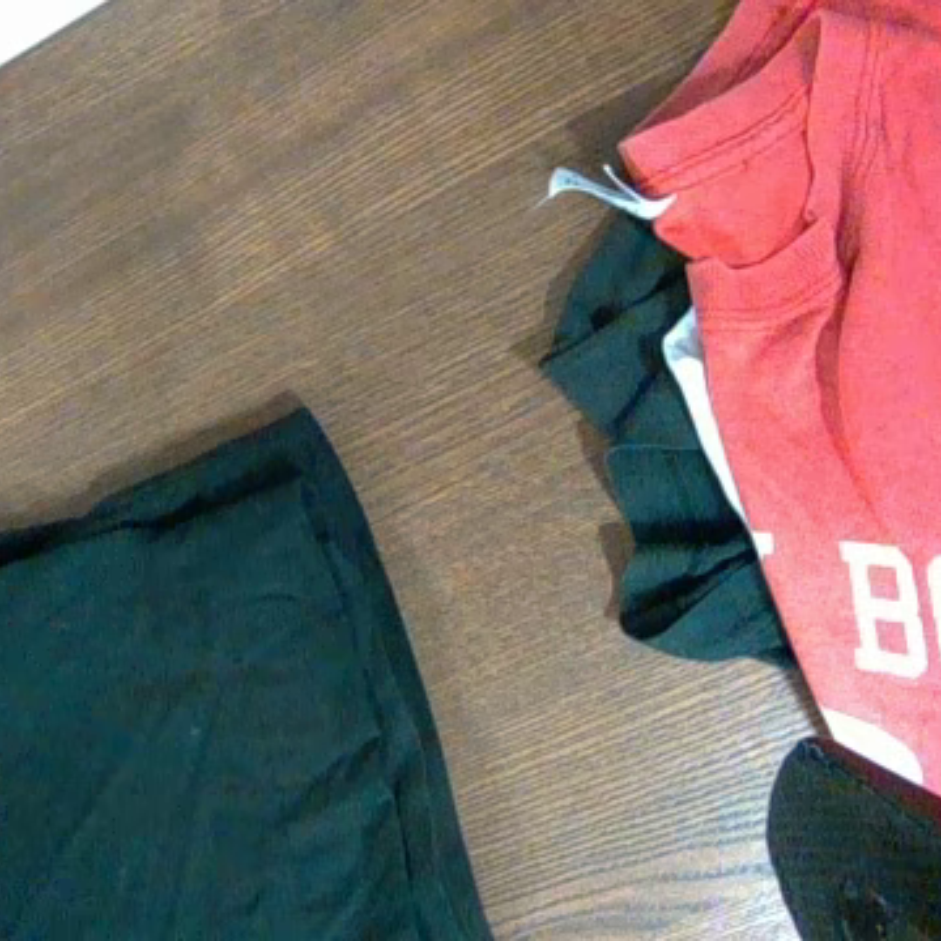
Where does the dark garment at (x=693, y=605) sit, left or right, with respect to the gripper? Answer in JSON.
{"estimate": "right"}
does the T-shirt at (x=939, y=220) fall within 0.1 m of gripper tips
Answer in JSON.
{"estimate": false}
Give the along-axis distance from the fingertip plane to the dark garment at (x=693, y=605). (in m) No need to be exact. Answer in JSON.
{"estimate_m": 0.17}
